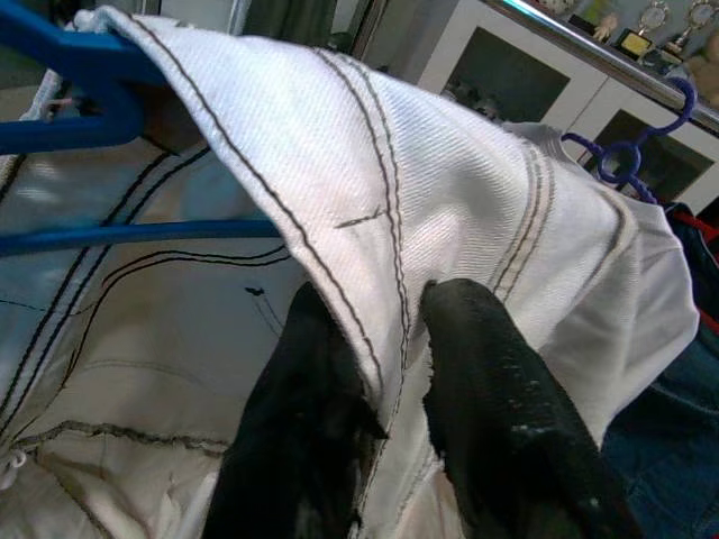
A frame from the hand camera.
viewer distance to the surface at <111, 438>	192 mm
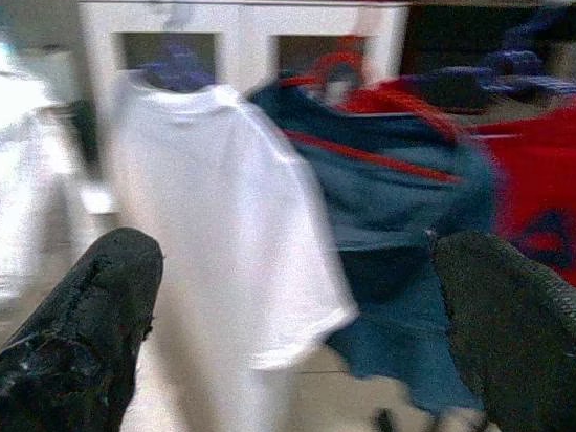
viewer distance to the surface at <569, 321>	65 mm
